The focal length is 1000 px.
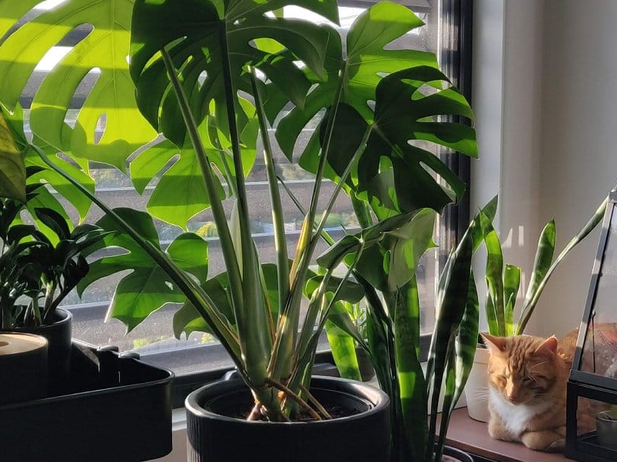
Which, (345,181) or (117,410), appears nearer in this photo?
(117,410)

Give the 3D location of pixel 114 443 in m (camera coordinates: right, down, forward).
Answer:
(-0.25, 0.27, 1.30)

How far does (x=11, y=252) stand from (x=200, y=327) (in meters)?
0.37

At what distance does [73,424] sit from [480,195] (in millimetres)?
1371

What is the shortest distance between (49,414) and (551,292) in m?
1.45

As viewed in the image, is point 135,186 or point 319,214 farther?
point 319,214

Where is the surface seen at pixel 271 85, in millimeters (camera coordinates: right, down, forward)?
(-58, -235, 1632)

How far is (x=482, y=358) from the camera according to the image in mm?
2071

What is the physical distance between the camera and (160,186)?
1669mm

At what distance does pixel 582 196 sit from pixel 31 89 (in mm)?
1234

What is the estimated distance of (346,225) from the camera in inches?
87.9

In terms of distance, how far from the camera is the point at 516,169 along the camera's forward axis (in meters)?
2.34

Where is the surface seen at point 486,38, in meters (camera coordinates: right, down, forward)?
(0.42, -0.46, 2.35)

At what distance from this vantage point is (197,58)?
4.56 ft

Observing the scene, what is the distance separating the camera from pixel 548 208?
2385 millimetres

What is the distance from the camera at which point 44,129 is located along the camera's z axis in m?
1.53

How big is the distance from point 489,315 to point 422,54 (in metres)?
0.65

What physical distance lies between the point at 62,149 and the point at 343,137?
1.40 feet

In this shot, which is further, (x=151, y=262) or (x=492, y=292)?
(x=492, y=292)

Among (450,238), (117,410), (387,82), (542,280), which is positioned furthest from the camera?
(450,238)

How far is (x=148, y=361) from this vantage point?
6.47 ft

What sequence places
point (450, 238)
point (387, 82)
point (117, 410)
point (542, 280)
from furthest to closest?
point (450, 238) > point (542, 280) > point (387, 82) > point (117, 410)

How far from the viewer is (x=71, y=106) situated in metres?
1.83
